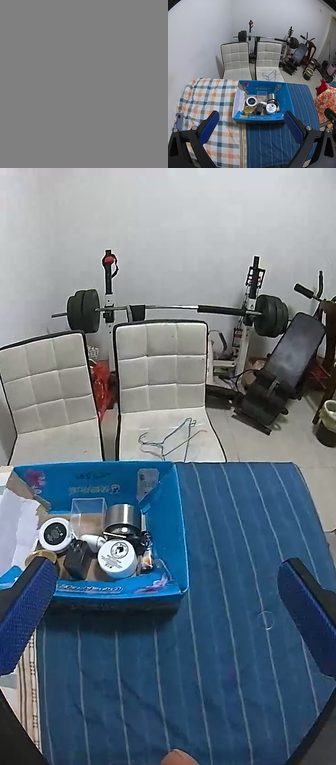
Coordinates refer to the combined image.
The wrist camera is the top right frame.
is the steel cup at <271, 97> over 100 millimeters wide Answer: Nope.
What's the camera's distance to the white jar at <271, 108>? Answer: 47.7 centimeters.
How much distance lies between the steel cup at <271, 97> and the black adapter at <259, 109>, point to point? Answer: 11.0 centimeters.
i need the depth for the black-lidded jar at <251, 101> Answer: 51.5 centimeters.
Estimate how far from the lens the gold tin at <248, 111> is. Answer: 45.6 centimeters.
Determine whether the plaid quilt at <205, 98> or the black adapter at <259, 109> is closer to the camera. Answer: The black adapter.
